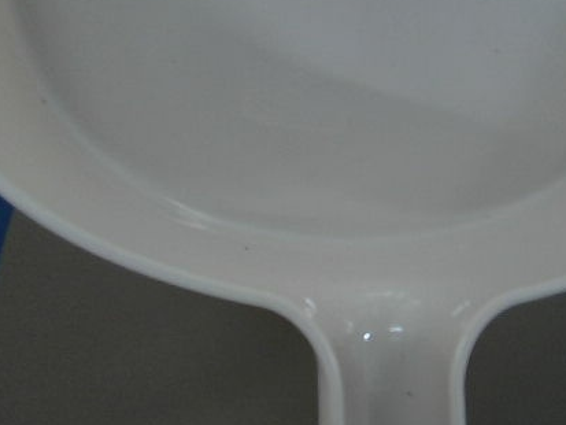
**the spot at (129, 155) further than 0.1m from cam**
yes

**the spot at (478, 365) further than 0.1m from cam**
yes

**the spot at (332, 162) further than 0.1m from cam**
yes

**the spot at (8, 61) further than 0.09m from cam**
yes

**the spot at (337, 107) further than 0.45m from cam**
no

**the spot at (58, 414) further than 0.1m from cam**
yes

